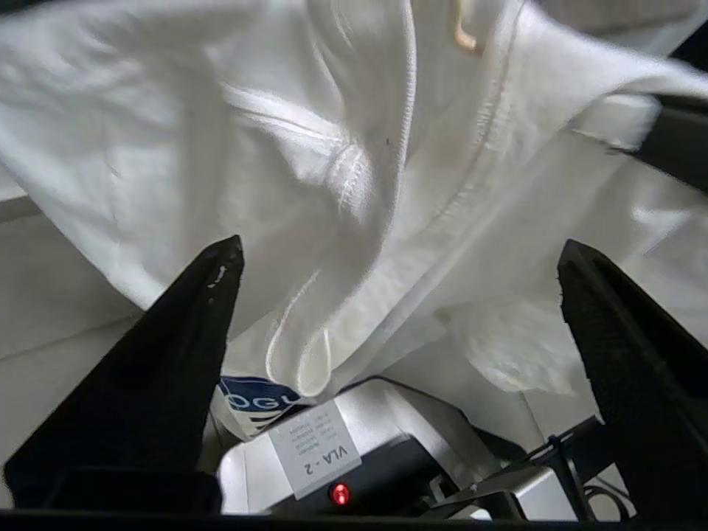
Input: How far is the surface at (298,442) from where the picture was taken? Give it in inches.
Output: 25.5 in.
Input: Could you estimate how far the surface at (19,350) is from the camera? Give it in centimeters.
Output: 80.0 cm.
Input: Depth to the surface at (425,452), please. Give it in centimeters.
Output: 68.8 cm.
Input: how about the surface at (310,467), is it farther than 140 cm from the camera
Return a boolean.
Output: False
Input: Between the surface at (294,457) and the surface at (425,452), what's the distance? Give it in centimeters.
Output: 18.8 cm.
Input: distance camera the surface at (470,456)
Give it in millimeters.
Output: 698 mm.
